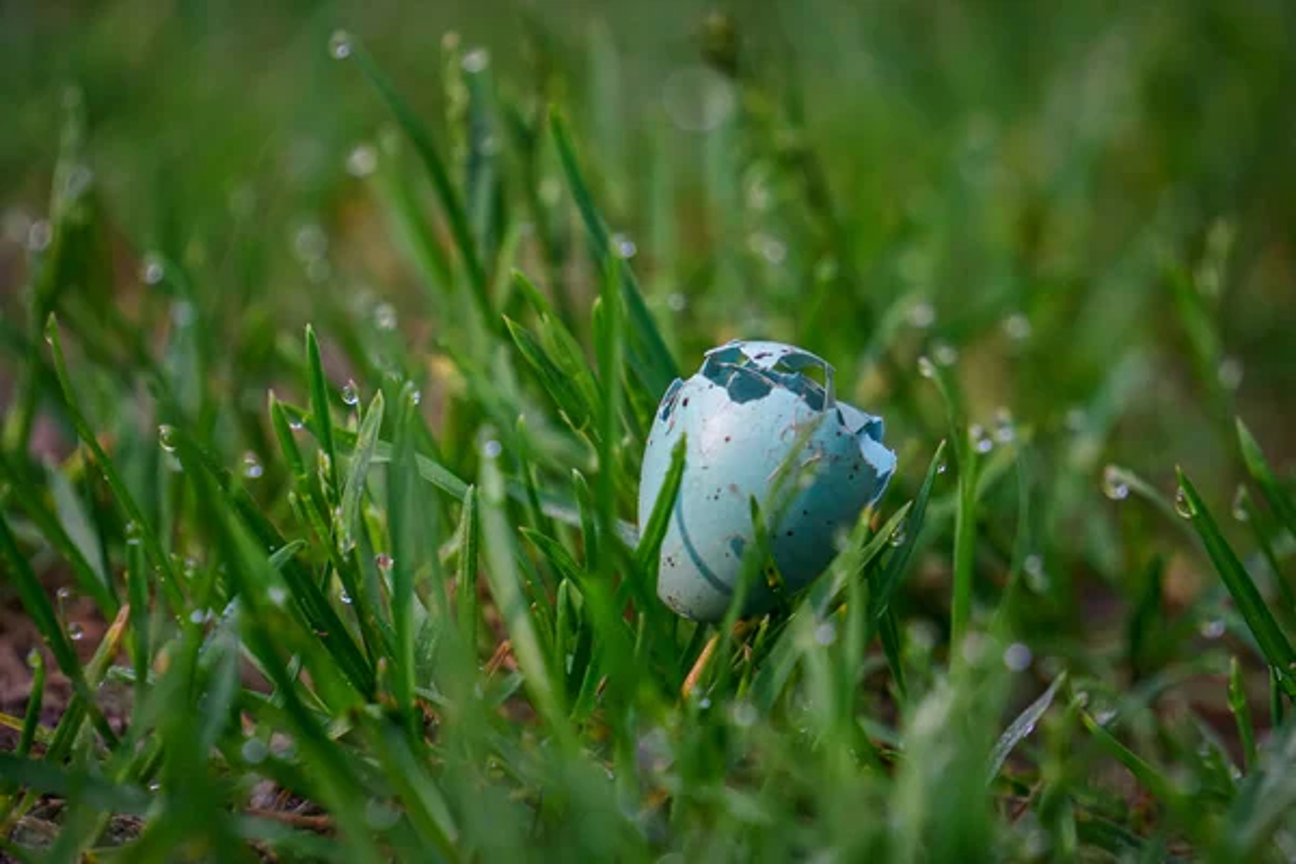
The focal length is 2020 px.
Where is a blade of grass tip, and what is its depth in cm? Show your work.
Position in the image: (610, 405)
Endpoints: (608, 575), (612, 260)
Apparent size = √((612 - 608)² + (575 - 260)²) = 315 px
Physical size ≈ 2.4 cm
Distance = focal length × physical size / apparent size = 2020 × 2.4 / 315 = 15.4 cm
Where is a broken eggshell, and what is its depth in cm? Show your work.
Position in the image: (748, 465)
Endpoints: (692, 618), (813, 355)
Apparent size = √((813 - 692)² + (618 - 355)²) = 289 px
Physical size ≈ 2.1 cm
Distance = focal length × physical size / apparent size = 2020 × 2.1 / 289 = 14.7 cm
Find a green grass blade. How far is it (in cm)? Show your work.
Position in the image: (435, 178)
Endpoints: (353, 39), (495, 329)
Apparent size = √((495 - 353)² + (329 - 39)²) = 323 px
Physical size ≈ 3.2 cm
Distance = focal length × physical size / apparent size = 2020 × 3.2 / 323 = 20.0 cm
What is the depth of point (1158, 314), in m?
0.257
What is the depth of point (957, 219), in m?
0.253
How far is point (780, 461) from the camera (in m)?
0.147
